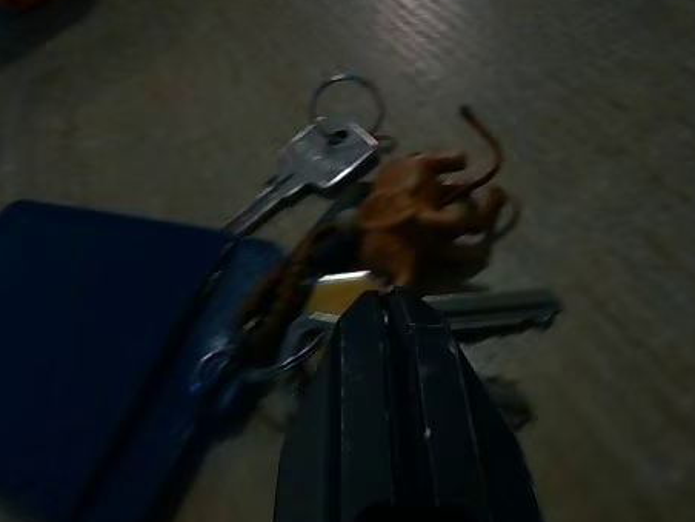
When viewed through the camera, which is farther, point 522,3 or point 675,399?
point 522,3

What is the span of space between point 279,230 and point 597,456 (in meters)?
0.089

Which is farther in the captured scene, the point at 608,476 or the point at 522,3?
the point at 522,3

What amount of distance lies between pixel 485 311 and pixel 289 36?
13.7 cm

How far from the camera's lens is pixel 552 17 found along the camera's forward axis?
0.172 metres

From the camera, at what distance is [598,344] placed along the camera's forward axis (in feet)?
0.366

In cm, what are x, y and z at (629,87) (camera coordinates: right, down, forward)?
(6.8, -4.2, 14.5)

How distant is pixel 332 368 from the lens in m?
0.084

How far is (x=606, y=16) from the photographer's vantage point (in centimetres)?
16.4

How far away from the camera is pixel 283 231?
154mm

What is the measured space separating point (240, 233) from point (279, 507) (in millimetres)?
90

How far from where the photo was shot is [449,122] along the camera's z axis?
0.158 m

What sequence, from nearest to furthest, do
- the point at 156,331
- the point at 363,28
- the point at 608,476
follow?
1. the point at 608,476
2. the point at 156,331
3. the point at 363,28

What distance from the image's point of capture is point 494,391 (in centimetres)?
11.3

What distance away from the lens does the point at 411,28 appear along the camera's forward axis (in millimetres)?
191

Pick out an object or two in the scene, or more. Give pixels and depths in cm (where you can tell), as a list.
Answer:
- brown leather fob [426, 204]: 12.7 cm
- flat dark blue wallet [51, 345]

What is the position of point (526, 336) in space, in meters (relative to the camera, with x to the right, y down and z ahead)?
(0.034, 0.014, 0.117)

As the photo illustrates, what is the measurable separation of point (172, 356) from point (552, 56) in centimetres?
12.4
